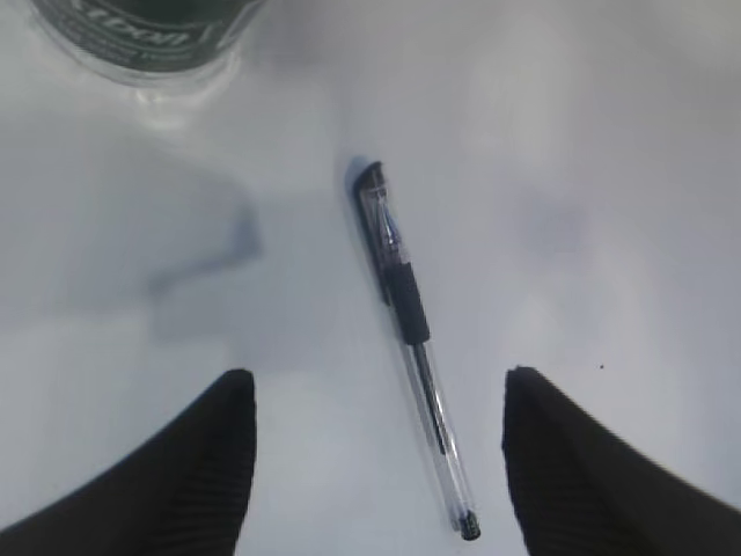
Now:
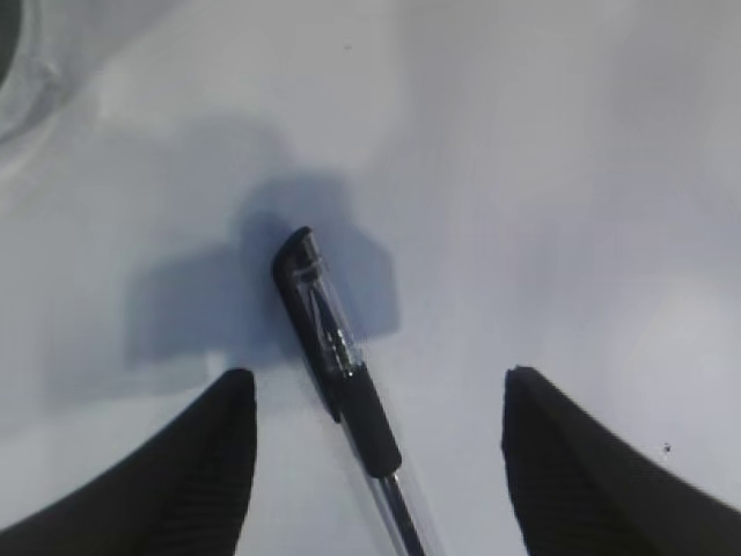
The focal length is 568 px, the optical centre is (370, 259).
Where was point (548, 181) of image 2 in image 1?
[523, 158]
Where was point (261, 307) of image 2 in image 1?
[343, 214]
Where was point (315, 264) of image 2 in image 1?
[383, 186]
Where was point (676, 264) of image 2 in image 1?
[602, 228]
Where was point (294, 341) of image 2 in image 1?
[362, 241]
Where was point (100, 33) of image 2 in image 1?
[265, 21]
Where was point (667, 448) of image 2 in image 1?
[598, 362]
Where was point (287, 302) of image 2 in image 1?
[362, 212]
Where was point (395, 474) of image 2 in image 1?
[425, 343]
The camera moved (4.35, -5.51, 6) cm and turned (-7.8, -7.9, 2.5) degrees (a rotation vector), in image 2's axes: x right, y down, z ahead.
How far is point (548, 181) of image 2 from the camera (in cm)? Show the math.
In image 1: (523, 158)
Lens distortion: small
Corrected for the turn = (523, 158) rotated by (7.8, 7.9, -2.5) degrees = (612, 59)
Disparity in y = 59 - 181 = -122 px
Pixels from centre = 59 - 259 = -200 px
Depth = (focal length * move down - pixels from centre * move ahead) / disparity = (568 * (-5.51) - (-200) * 6) / (-122) = (-3129.68 - (-1200)) / (-122) = -1929.68 / (-122) = 15.8 cm
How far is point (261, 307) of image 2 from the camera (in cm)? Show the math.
In image 1: (343, 214)
Lens distortion: small
Corrected for the turn = (343, 214) rotated by (7.8, 7.9, -2.5) degrees = (418, 134)
Disparity in y = 134 - 307 = -173 px
Pixels from centre = 134 - 259 = -125 px
Depth = (focal length * move down - pixels from centre * move ahead) / disparity = (568 * (-5.51) - (-125) * 6) / (-173) = (-3129.68 - (-750)) / (-173) = -2379.68 / (-173) = 13.8 cm
